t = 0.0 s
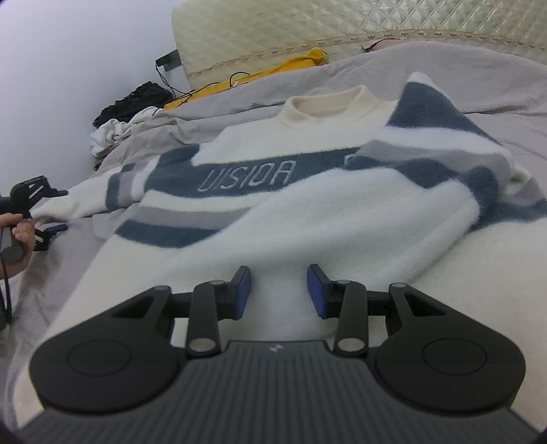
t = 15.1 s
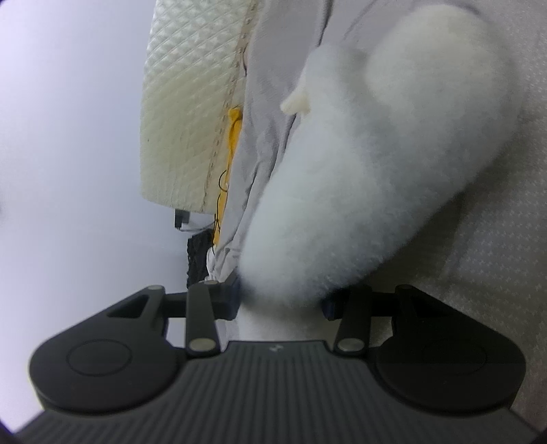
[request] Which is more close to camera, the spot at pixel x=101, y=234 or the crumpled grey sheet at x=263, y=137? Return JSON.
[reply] {"estimate": "crumpled grey sheet at x=263, y=137"}
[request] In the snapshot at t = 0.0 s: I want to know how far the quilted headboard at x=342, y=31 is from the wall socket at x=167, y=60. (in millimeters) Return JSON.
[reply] {"estimate_mm": 851}
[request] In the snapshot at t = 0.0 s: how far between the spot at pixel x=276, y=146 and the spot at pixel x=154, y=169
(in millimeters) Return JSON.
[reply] {"estimate_mm": 260}
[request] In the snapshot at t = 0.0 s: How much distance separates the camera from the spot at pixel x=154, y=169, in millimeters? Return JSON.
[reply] {"estimate_mm": 475}
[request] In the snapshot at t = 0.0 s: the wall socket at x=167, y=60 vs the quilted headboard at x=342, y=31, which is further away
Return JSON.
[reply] {"estimate": "wall socket"}
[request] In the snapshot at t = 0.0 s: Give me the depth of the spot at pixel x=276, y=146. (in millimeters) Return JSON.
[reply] {"estimate_mm": 426}
